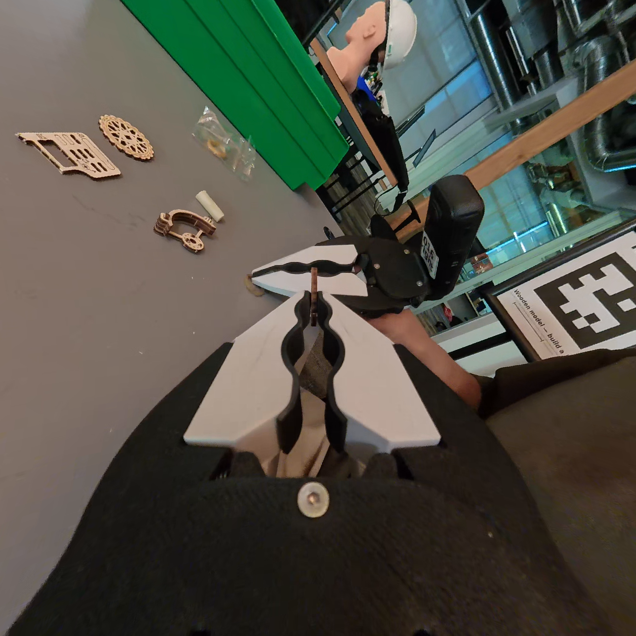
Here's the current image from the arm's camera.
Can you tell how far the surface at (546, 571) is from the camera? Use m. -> 0.04
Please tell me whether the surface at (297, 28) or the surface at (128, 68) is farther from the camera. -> surface at (297, 28)
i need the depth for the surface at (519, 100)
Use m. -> 4.63
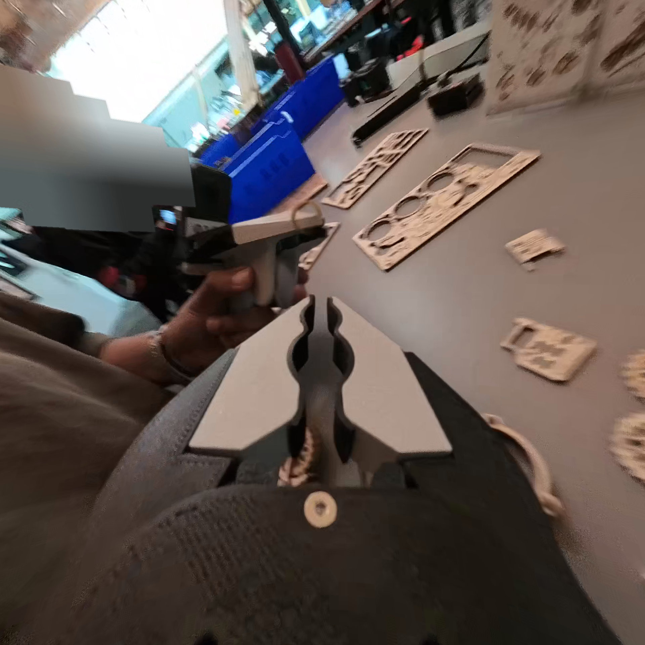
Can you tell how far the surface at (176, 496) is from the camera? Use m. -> 0.06
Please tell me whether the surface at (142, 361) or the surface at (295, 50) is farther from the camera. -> surface at (295, 50)
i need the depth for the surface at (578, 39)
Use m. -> 0.23
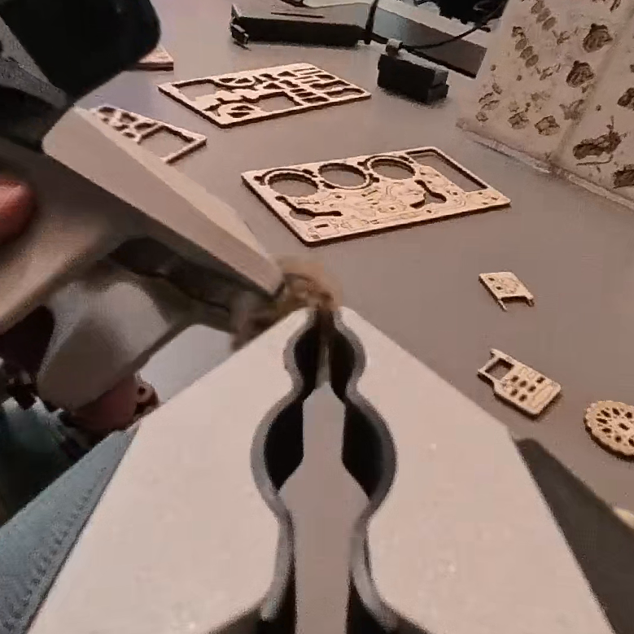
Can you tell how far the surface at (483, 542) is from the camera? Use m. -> 0.08
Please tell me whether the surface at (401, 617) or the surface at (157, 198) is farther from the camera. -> surface at (157, 198)
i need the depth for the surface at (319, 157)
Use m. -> 0.49
